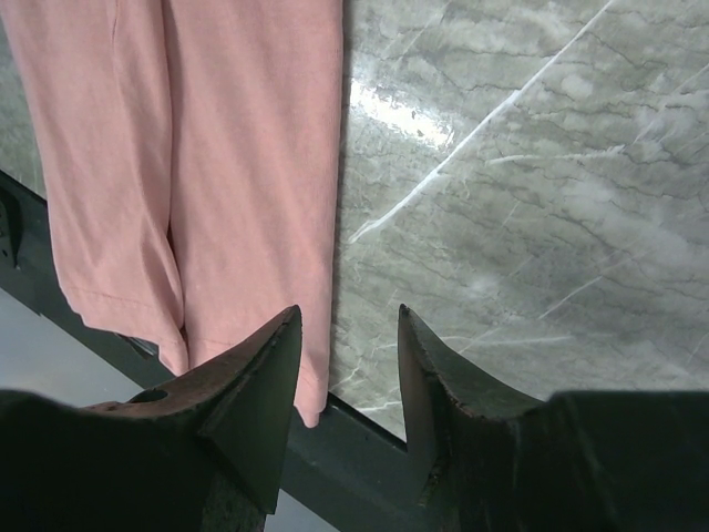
Going from the top of the image toward the bottom, which do you get to later: the pink hem near (120, 313) or the black rail near (343, 466)? The black rail
Tallying items from right to left across the image, does the black rail near (343, 466) get tallied before the pink hem near (120, 313)? Yes
Scanning the picture left to right like English text, which would you reach first, the black rail near (343, 466) or the pink hem near (120, 313)? The pink hem
